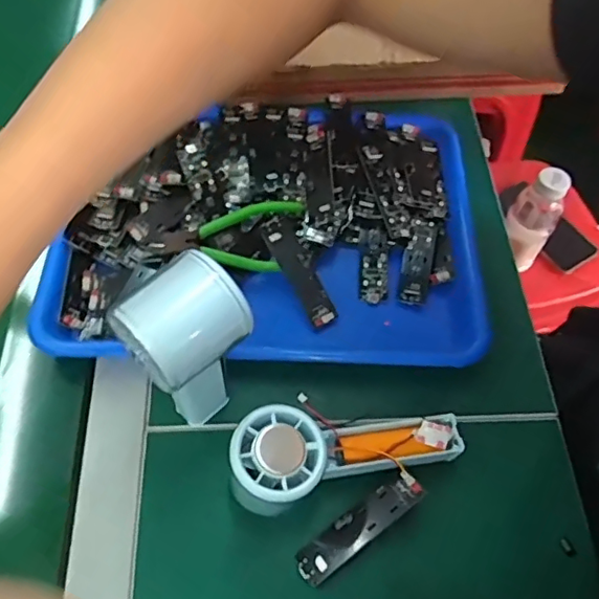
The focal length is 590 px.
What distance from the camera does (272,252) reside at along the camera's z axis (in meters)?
0.460

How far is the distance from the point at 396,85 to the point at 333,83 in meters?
0.060

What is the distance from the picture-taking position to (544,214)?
74.4cm

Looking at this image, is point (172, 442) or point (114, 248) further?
point (114, 248)

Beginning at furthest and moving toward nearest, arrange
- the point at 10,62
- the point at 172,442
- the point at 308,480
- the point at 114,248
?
the point at 10,62
the point at 114,248
the point at 172,442
the point at 308,480

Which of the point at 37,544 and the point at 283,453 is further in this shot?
the point at 37,544

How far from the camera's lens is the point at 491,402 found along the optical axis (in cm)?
42.8

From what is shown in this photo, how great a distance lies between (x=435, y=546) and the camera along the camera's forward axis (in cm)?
37.4

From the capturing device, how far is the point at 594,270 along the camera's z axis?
859 millimetres

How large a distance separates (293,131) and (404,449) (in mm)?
291

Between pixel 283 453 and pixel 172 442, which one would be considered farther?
pixel 172 442

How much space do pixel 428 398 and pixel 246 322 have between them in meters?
0.181

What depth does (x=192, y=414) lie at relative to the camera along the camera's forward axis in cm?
41.9

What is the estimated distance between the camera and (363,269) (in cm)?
47.7

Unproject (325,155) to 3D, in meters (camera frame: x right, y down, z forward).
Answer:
(0.022, -0.124, 0.505)

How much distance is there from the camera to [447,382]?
42.4cm

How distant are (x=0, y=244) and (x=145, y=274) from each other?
220 millimetres

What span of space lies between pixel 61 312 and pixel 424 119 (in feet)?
1.147

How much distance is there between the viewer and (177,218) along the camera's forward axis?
47.5cm

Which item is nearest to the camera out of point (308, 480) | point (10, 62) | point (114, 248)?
point (308, 480)

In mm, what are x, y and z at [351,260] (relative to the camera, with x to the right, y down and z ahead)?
(43, -32, 486)

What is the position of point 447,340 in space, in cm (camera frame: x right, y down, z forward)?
(10.9, 3.0, 43.3)
